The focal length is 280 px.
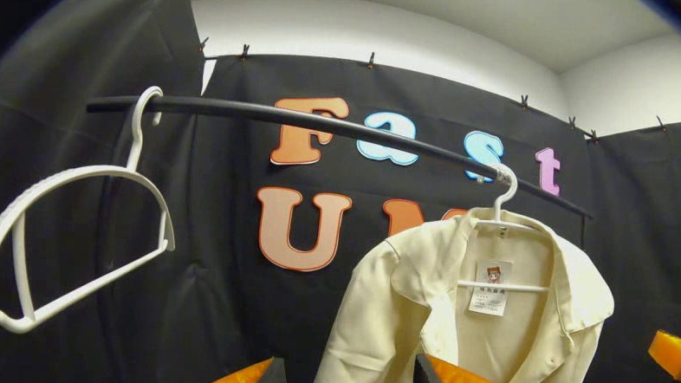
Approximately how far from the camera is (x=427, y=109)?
41.89 inches

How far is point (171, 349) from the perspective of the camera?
24.43 inches

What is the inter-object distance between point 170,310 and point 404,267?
77.7cm

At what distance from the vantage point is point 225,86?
1054mm

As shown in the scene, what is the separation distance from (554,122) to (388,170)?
854mm

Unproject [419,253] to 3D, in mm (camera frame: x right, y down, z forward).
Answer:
(107, 92, 351)

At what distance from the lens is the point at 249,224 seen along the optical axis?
0.95 metres

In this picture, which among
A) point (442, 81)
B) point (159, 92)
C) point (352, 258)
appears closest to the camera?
point (159, 92)

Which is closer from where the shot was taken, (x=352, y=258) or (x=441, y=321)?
(x=441, y=321)

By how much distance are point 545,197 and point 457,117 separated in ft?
2.56

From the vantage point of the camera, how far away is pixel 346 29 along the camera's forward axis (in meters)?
1.26

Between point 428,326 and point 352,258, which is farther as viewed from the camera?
point 352,258

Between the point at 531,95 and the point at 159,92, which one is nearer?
the point at 159,92

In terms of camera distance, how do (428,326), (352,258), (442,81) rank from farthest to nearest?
(442,81) > (352,258) > (428,326)

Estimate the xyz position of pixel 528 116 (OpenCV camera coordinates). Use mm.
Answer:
(815, -419, 990)

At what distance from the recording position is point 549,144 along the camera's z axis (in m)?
0.93

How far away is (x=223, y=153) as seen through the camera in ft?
3.24

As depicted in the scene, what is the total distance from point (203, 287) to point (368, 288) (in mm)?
774

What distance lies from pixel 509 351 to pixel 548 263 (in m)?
0.15

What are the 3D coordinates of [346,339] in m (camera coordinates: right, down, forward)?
(0.008, 0.227, 0.328)

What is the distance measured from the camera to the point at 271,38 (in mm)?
1192

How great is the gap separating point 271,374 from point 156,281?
792 mm

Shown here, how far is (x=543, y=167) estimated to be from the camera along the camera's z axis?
899 mm
